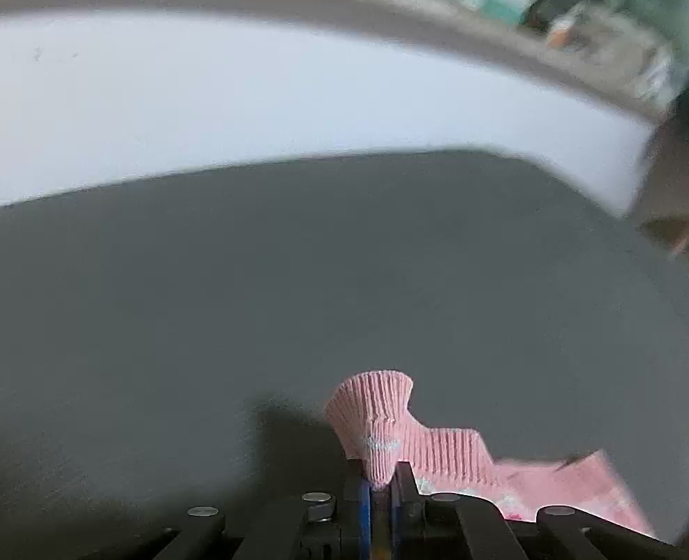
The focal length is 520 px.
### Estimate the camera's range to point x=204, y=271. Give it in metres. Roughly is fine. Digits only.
0.23

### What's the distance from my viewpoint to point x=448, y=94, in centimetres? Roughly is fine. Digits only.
53

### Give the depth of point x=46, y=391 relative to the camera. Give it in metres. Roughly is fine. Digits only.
0.15

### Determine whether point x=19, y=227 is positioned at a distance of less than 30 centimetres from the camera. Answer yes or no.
yes

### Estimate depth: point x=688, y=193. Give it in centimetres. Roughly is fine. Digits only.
117

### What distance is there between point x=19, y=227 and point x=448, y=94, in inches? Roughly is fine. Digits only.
18

